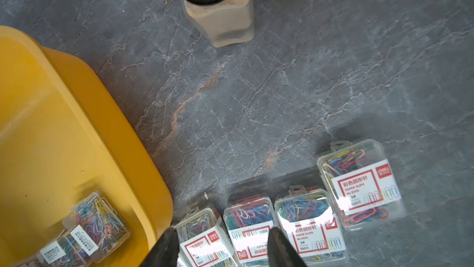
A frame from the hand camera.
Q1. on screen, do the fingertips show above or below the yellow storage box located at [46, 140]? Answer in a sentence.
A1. The fingertips appear below the yellow storage box located at [46, 140] in the 2D image.

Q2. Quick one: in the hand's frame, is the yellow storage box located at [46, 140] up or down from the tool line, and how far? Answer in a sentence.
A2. The up/down offset of the yellow storage box located at [46, 140] from the tool axis, in the tool frame, is 3.7 cm down.

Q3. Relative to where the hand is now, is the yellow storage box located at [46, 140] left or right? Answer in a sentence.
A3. To grasp the yellow storage box, the jaws have to slide left.

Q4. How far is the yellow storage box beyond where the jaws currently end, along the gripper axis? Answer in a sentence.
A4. Moving straight along its axis, the tool tip reaches the level of the yellow storage box after 15.0 cm.

